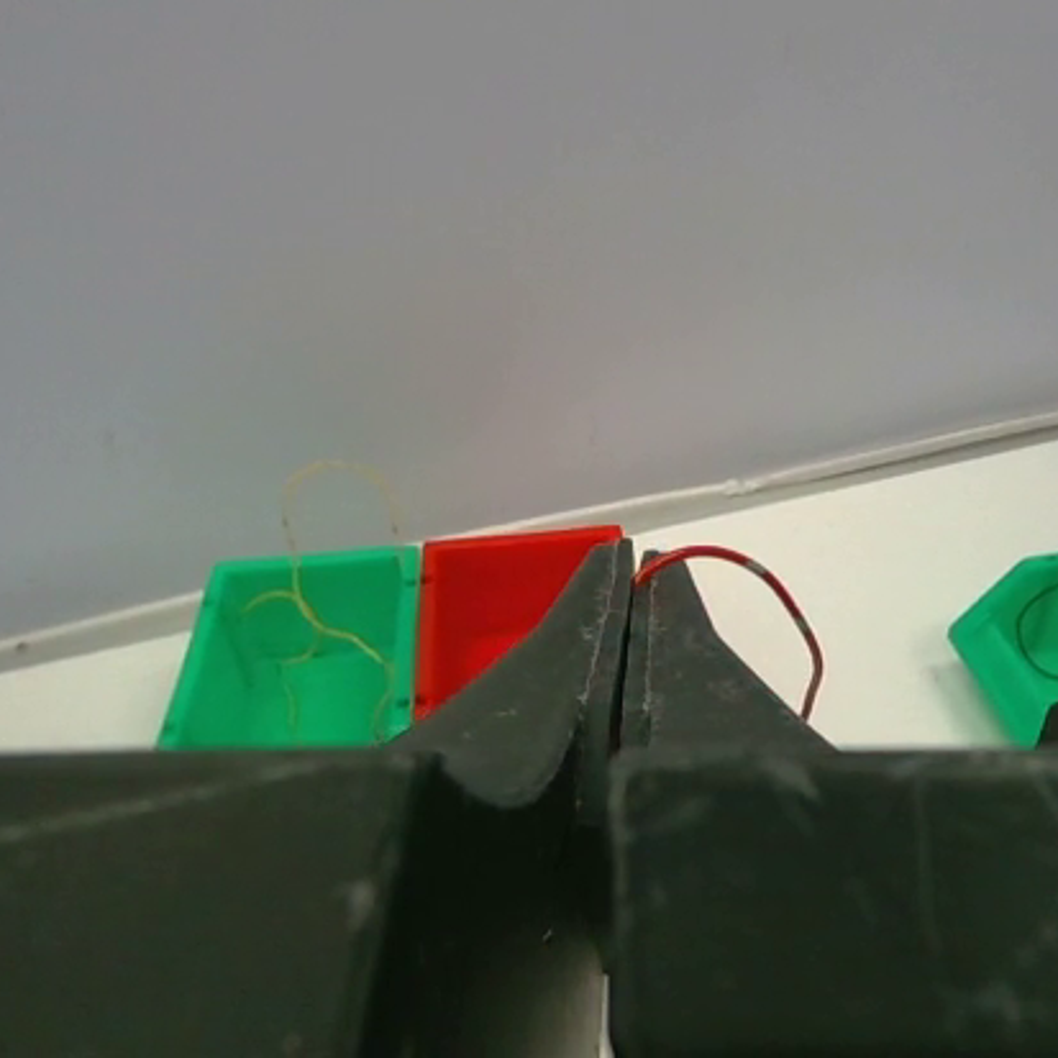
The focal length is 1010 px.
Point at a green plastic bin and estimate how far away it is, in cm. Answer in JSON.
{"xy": [252, 687], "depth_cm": 58.3}
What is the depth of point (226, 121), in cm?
52.6
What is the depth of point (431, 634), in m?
0.540
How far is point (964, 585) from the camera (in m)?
0.686
